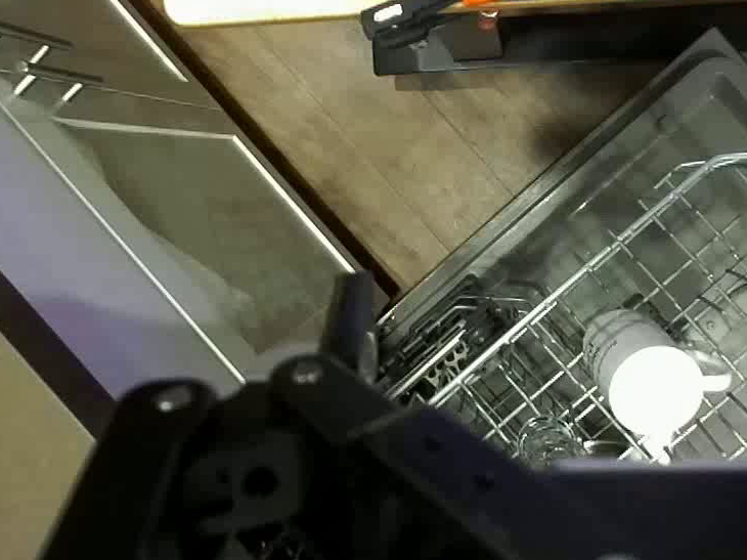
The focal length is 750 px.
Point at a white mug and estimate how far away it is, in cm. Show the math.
Position in the image: (655, 388)
Endpoints: (611, 412), (672, 341)
Apparent span = √((672 − 611)² + (412 − 341)²) = 94 px
Actual span ≈ 8.2 cm
Distance from the camera = focal length × actual span / apparent span = 750 × 8.2 / 94 = 65.4 cm
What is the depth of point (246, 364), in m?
0.70
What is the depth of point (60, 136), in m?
0.73
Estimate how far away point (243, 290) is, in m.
0.83
